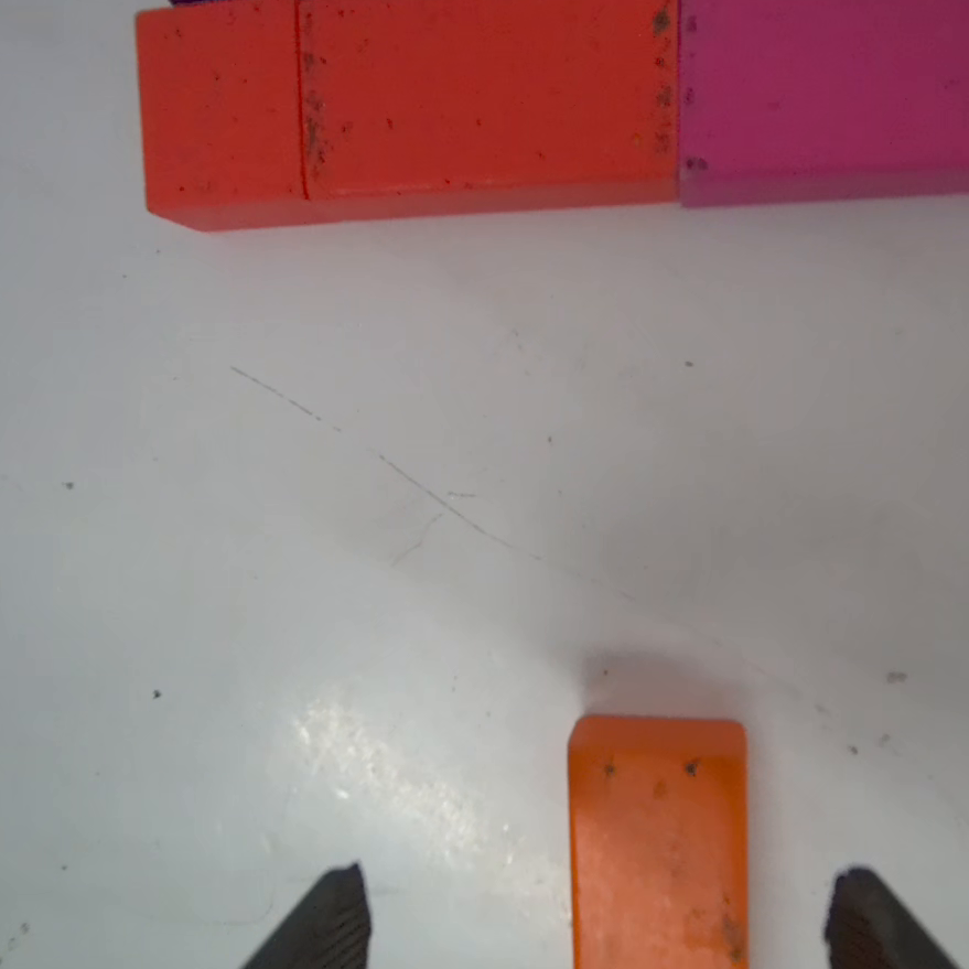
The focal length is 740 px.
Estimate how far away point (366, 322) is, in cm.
13.4
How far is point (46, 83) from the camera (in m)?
0.140
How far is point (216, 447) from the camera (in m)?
0.141
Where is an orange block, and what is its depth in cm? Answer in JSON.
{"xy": [658, 919], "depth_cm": 11.8}
